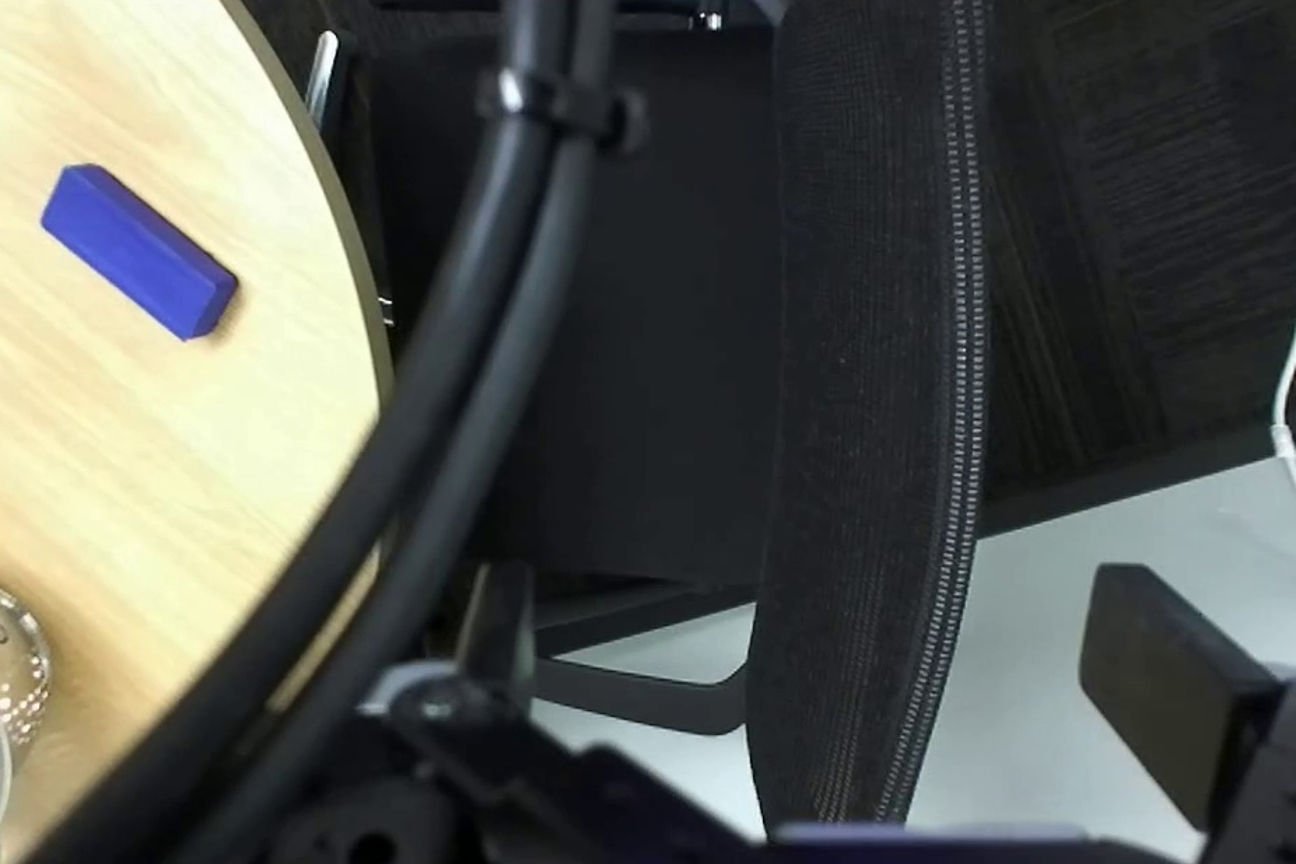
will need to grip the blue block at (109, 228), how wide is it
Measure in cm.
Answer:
5.4
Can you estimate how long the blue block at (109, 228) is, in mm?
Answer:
129
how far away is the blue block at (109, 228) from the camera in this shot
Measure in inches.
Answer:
26.1
